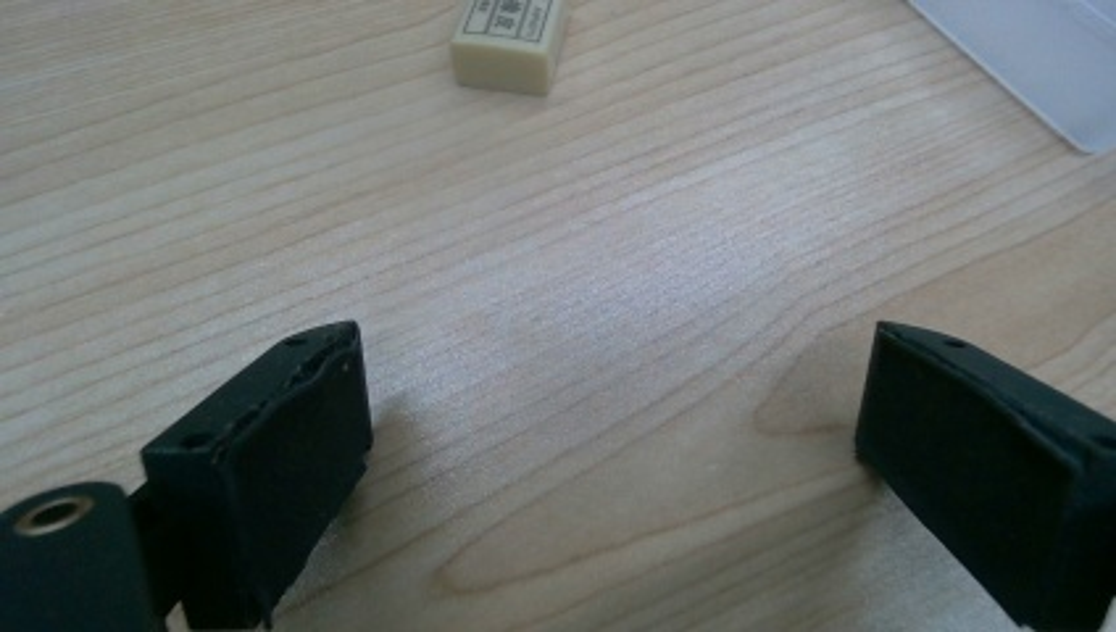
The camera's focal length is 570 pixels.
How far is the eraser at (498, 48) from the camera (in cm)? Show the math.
Real size: about 2.4 cm
Opposite edges: (451, 48), (559, 48)
Size in pixels = 559 - 451 = 108 px
Depth = focal length * real size / size in pixels = 570 * 2.4 / 108 = 12.7 cm
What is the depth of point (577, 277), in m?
0.115
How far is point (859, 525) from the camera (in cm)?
9.4
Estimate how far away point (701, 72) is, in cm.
14.0
